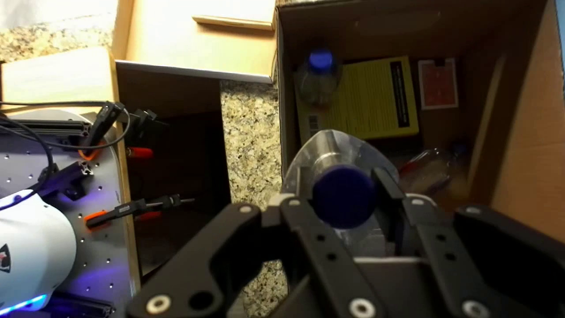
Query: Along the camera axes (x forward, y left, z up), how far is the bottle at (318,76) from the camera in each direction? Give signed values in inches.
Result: (16.2, -1.7, 4.2)
